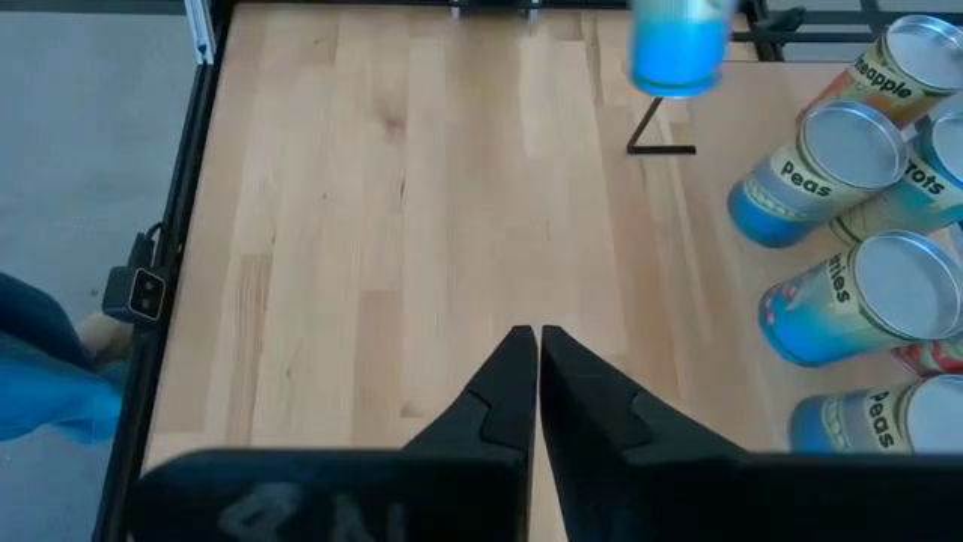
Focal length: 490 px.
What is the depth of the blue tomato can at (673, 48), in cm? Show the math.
Physical size ~ 6.1 cm
Opposite edges: (631, 48), (724, 48)
Size in the image = 724 - 631 = 93 px
Depth = focal length * physical size / size in the image = 490 * 6.1 / 93 = 32.1 cm
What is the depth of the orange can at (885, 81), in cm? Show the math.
Physical size ~ 6.2 cm
Opposite edges: (861, 56), (919, 117)
Size in the image = sqrt((919 - 861)**2 + (117 - 56)**2) = 84 px
Depth = focal length * physical size / size in the image = 490 * 6.2 / 84 = 36.2 cm
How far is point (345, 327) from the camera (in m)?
0.502
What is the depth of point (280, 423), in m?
0.465
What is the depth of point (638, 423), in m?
0.063
